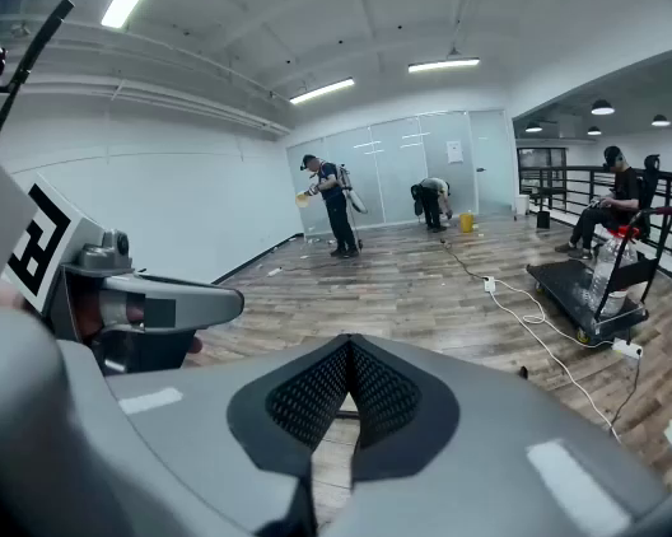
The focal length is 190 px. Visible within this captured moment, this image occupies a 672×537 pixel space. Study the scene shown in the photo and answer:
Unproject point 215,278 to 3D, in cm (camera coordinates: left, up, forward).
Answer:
(199.4, -19.6, 300.1)

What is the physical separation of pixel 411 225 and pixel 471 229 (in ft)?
4.402

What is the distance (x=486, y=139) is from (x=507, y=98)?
3.757 feet

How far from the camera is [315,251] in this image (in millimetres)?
3618

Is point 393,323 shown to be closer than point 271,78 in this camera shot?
Yes

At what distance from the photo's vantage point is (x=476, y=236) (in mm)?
2541

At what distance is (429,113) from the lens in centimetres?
305.3

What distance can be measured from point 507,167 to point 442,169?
5.040 ft

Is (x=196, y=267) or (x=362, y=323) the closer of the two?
(x=362, y=323)

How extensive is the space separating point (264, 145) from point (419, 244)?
407.0 cm

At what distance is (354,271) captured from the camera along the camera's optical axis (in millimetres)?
2448

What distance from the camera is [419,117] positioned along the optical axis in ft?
10.357

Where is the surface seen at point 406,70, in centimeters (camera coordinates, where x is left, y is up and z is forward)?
(-146.4, 423.3, 273.6)

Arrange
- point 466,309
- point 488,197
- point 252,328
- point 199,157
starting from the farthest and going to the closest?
1. point 488,197
2. point 199,157
3. point 252,328
4. point 466,309

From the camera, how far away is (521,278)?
4.519ft

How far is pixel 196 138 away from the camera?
245.7 centimetres

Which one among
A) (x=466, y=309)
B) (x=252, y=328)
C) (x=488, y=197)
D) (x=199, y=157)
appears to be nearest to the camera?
(x=466, y=309)

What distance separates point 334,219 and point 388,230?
156.1 centimetres

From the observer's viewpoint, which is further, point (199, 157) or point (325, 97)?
point (325, 97)

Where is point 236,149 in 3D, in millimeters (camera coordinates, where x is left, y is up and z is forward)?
(2053, 2309, 3240)

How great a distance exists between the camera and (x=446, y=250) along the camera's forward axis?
238.9 centimetres

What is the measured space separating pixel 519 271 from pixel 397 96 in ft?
13.599

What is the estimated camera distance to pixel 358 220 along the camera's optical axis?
459.6 cm
